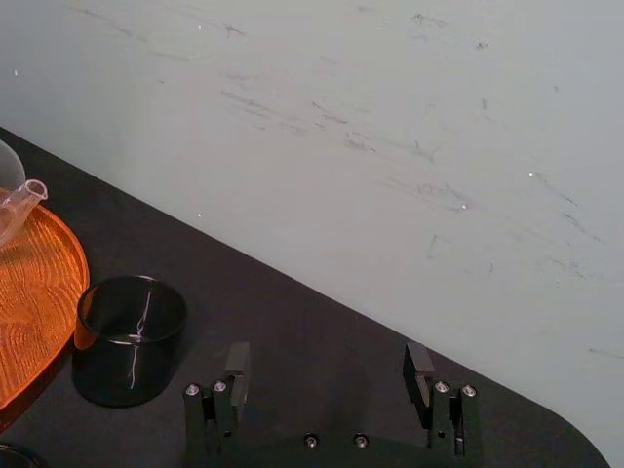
the point at column 486, row 224 camera range = 36.0 cm.
depth at the point at column 273, row 241 = 44.0 cm.
closest between the point at column 175, row 180 and the point at column 531, row 306 = The point at column 531, row 306.
range to the point at column 369, row 125 = 36.2 cm.
depth of the point at column 540, row 284 = 36.3 cm.
the point at column 154, row 129 distance to camera = 44.0 cm.
Euclidean distance the point at column 154, row 129 to the point at column 540, row 284 = 44.1 cm.
